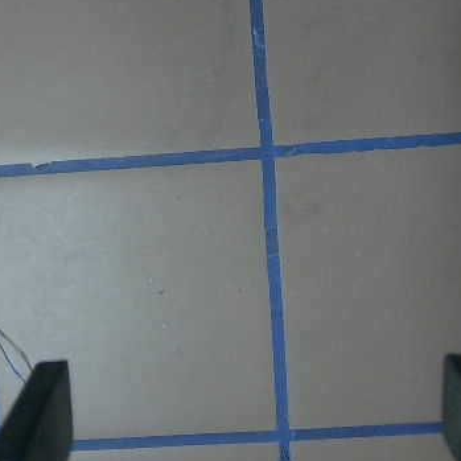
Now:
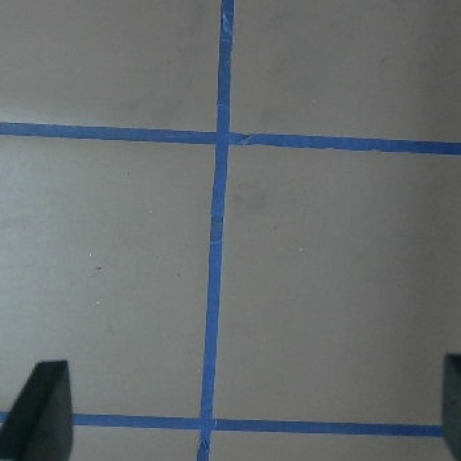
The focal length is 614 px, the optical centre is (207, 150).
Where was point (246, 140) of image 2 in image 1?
[291, 151]
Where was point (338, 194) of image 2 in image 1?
[391, 195]
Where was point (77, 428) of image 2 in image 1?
[158, 450]
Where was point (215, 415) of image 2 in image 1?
[292, 425]
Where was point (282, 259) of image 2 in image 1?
[340, 265]
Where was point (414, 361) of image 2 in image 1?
out of view
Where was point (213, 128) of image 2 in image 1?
[257, 143]
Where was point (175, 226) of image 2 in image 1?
[230, 244]
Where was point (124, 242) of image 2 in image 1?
[183, 264]
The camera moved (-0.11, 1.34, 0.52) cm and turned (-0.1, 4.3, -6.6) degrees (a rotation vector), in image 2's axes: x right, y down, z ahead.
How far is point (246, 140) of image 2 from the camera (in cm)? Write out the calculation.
In image 1: (291, 151)
Lens distortion: small
Corrected for the turn = (291, 151) rotated by (0.1, -4.3, 6.6) degrees = (244, 157)
Parallax in y = 157 - 140 = 17 px
Pixels from centre = 157 - 150 = 7 px
Depth = (focal length * move down - pixels from centre * move ahead) / parallax = (614 * 1.34 - 7 * 0.52) / 17 = (822.76 - 3.64) / 17 = 819.12 / 17 = 48.2 cm
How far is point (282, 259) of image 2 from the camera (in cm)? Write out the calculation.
In image 1: (340, 265)
Lens distortion: small
Corrected for the turn = (340, 265) rotated by (0.1, -4.3, 6.6) degrees = (279, 274)
Parallax in y = 274 - 259 = 15 px
Pixels from centre = 274 - 150 = 124 px
Depth = (focal length * move down - pixels from centre * move ahead) / parallax = (614 * 1.34 - 124 * 0.52) / 15 = (822.76 - 64.48) / 15 = 758.28 / 15 = 50.6 cm
